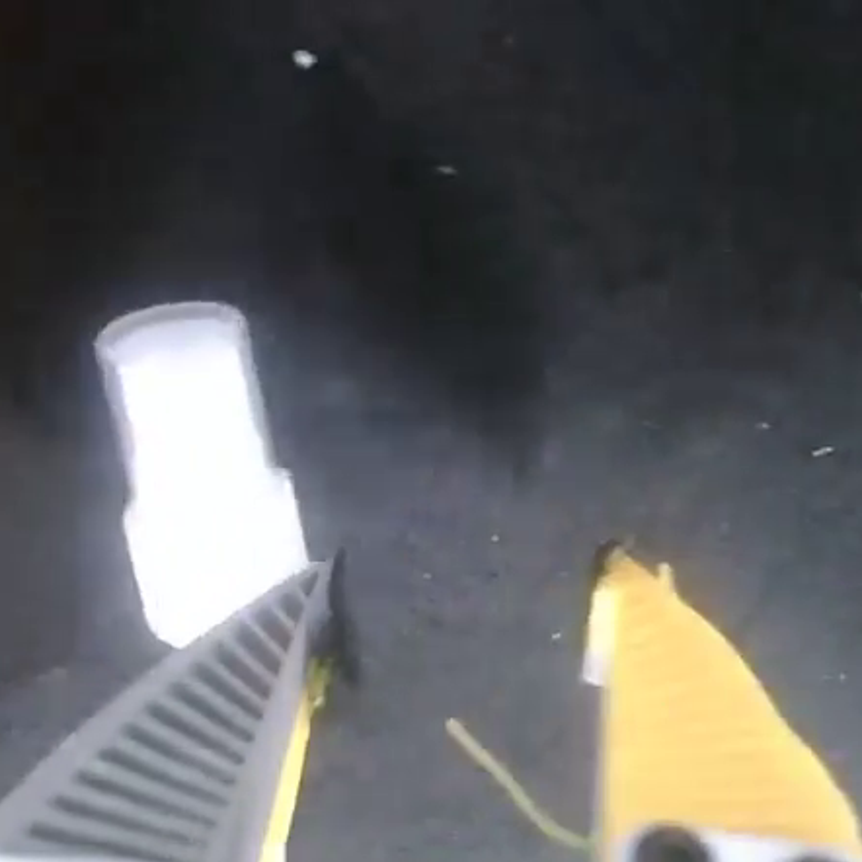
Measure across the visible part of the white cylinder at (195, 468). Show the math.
Real size ≈ 2.2 cm
Opposite edges: (131, 486), (270, 449)
Apparent size = √((270 - 131)² + (486 - 449)²) = 144 px
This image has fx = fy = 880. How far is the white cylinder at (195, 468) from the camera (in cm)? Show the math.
Depth = focal length × real size / apparent size = 880 × 2.2 / 144 = 13.4 cm
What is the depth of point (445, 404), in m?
0.14
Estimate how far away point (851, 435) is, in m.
0.16
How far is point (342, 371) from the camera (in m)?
0.14
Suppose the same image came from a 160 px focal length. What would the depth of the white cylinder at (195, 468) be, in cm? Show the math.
Depth = focal length × real size / apparent size = 160 × 2.2 / 144 = 2.4 cm
